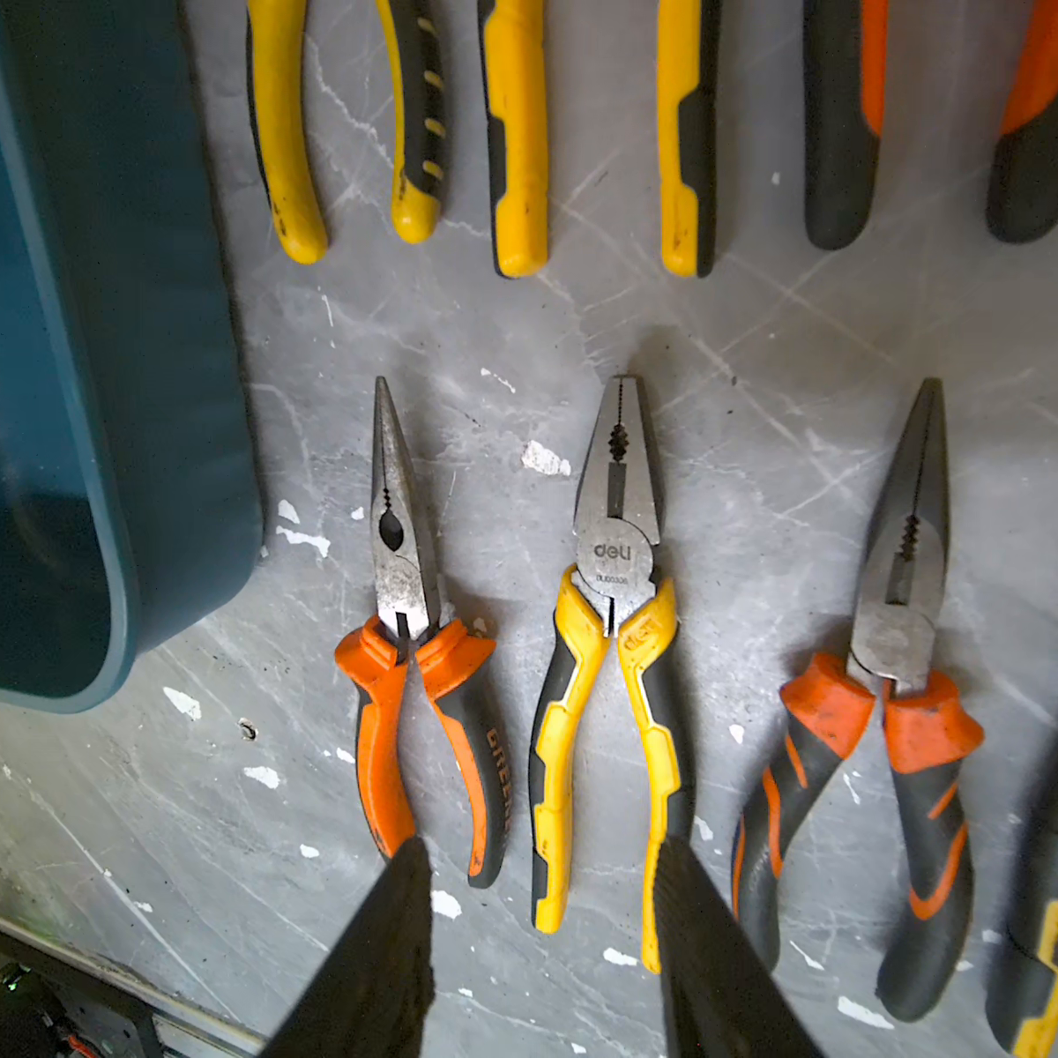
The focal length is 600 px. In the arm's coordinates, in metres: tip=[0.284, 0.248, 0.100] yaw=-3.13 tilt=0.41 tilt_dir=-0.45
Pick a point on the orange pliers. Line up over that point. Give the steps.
Orange pliers: pixel (398, 637)
Going straight down, the gripper lands at: (635, 653)
Offset right in the picture ≈ -0.077 m
Offset up in the picture ≈ -0.010 m, after correcting for the viewing angle (in raw pixels, the point is above the landing spot)
Picture right, in the arm's axes = (cos(yaw), sin(yaw)) = (cos(-3.13), sin(-3.13)) = (-1.000, -0.012)
Picture up, in the arm's axes = (-sin(yaw), cos(yaw)) = (0.012, -1.000)
Move = offset right × picture right + offset up × picture up = -0.077 × (-1.000, -0.012) + (-0.010) × (0.012, -1.000) = (0.077, 0.011) m
New position = tip + move = (0.284, 0.248) + (0.077, 0.011) = (0.361, 0.259) m
Distance to move = √(0.077² + 0.011²) = 0.078 m
Lined up before the move (within 0.02 m)? 0.078 ≥ 0.02, so no
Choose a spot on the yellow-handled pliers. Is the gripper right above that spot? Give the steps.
Yellow-handled pliers: pixel (614, 597)
Going straight down, the gripper lands at: (635, 653)
Offset right in the picture ≈ -0.007 m
Offset up in the picture ≈ 0.014 m
Picture right, in the arm's axes = (cos(yaw), sin(yaw)) = (cos(-3.13), sin(-3.13)) = (-1.000, -0.012)
Picture up, in the arm's axes = (-sin(yaw), cos(yaw)) = (0.012, -1.000)
Move = offset right × picture right + offset up × picture up = -0.007 × (-1.000, -0.012) + 0.014 × (0.012, -1.000) = (0.007, -0.014) m
New position = tip + move = (0.284, 0.248) + (0.007, -0.014) = (0.291, 0.234) m
Distance to move = √(0.007² + (-0.014)²) = 0.016 m
Lined up (within 0.02 m)? 0.016 < 0.02, so yes
